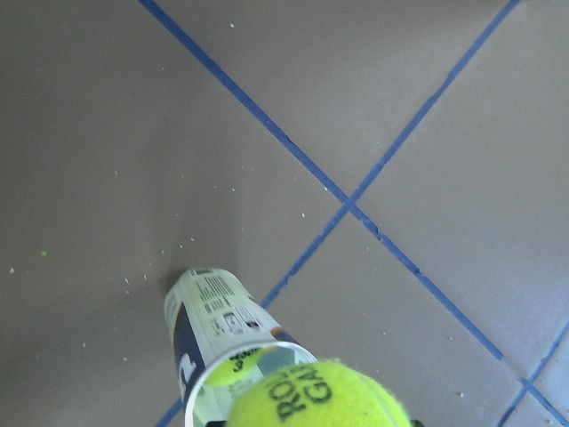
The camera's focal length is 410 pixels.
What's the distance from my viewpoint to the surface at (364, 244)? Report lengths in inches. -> approximately 18.2 in
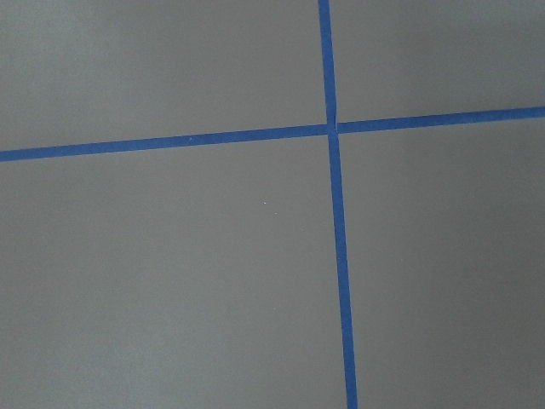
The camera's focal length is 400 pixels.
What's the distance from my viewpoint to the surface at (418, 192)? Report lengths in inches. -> approximately 14.5 in
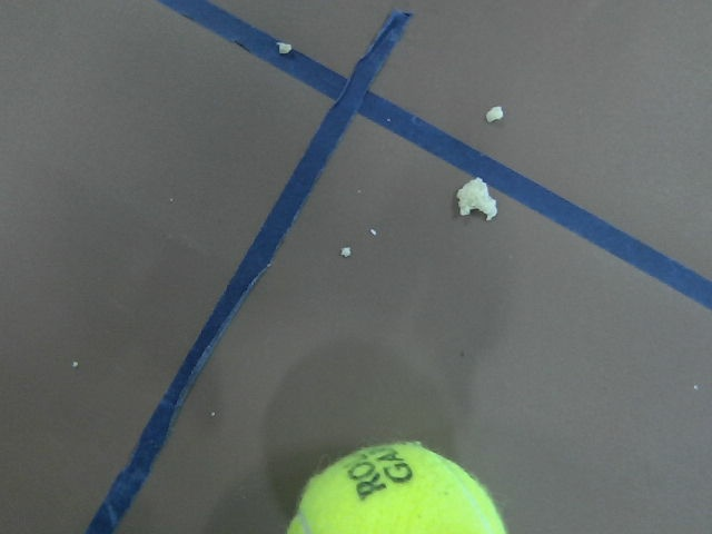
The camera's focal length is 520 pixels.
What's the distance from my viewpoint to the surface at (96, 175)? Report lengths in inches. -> approximately 8.0 in
